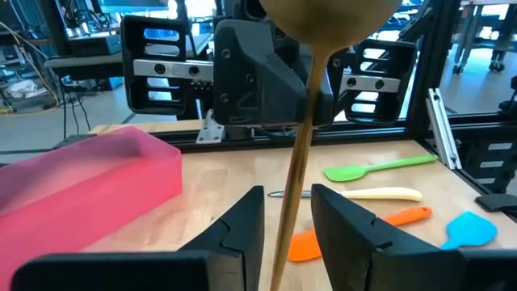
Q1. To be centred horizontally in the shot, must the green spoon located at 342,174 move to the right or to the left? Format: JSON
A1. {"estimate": "left"}

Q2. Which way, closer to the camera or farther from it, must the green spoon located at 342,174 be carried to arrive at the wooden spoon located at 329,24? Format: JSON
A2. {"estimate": "closer"}

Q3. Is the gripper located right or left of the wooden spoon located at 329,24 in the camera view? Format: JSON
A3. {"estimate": "left"}

